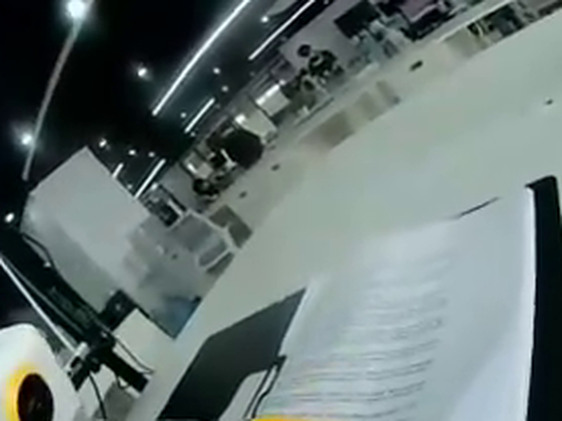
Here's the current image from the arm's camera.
the spot at pixel x=70, y=238 observed depth - 4.22 meters
depth at the spot at pixel x=214, y=238 - 3.39 meters
d_depth(the spot at pixel x=155, y=135, the spot at pixel x=550, y=399) - 5.18 meters
the spot at pixel x=473, y=98 depth - 0.58 meters
farther item, the spot at pixel x=373, y=177 vs the spot at pixel x=428, y=1 - the spot at pixel x=428, y=1
measured distance the spot at pixel x=214, y=238 to the spot at pixel x=428, y=1 - 3.56 meters
the spot at pixel x=70, y=238–the spot at pixel x=550, y=399 distance - 4.72 meters
